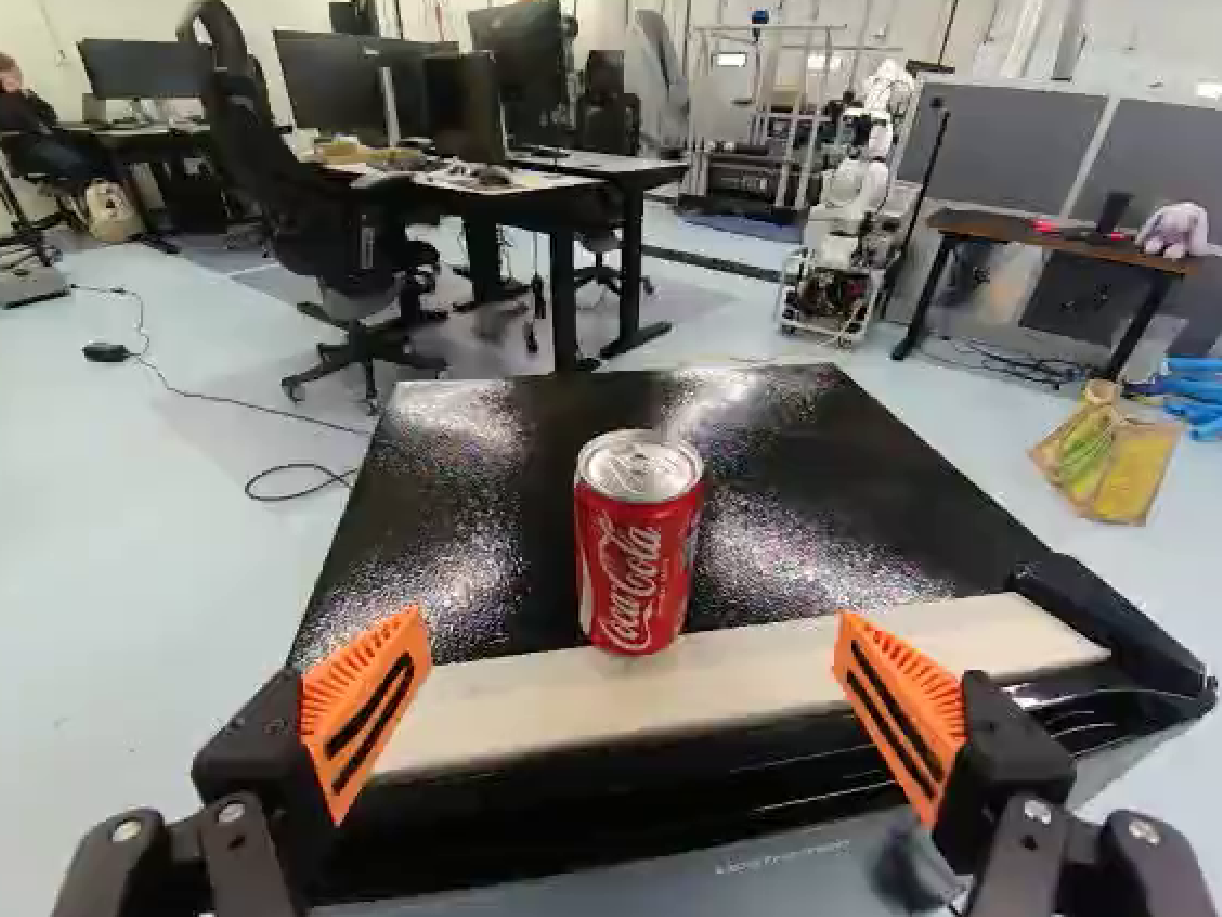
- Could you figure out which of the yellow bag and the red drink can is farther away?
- The yellow bag.
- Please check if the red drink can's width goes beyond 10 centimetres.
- No.
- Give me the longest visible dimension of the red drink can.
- About 11.0 centimetres.
